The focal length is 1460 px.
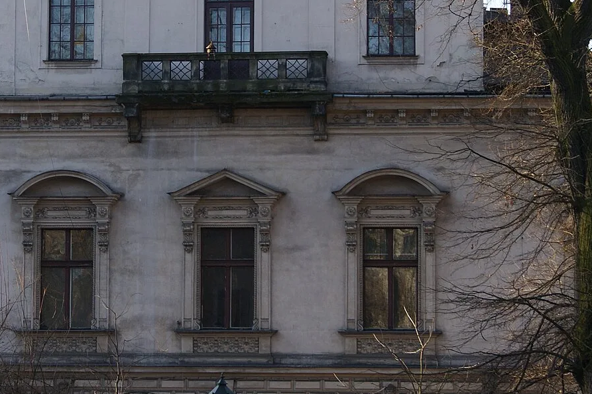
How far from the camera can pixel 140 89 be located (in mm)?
34057

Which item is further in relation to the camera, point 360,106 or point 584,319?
point 360,106

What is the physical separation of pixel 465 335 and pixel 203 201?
6.86 m

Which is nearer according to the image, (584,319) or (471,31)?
(584,319)

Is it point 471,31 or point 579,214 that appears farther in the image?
point 471,31

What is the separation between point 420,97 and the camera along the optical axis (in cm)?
3427

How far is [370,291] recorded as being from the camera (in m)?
34.7

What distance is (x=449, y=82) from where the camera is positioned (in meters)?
35.0

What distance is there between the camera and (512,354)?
18.7 meters

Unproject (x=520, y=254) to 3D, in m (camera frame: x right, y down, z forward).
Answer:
(5.18, 1.32, 34.20)

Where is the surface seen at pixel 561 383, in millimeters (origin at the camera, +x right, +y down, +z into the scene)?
(4067, 2860, 22822)

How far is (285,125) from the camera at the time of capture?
34815 mm

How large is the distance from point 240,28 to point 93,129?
436 centimetres

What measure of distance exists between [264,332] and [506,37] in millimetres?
12100

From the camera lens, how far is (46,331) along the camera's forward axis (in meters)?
34.3

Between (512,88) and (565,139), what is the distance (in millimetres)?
5821

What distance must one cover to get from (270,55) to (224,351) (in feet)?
23.1

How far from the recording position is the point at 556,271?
84.4 feet

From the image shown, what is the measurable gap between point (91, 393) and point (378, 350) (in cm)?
707

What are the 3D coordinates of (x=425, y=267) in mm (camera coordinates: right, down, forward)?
(3013, 1648, 34500)

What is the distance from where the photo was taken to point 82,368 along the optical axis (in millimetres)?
33880
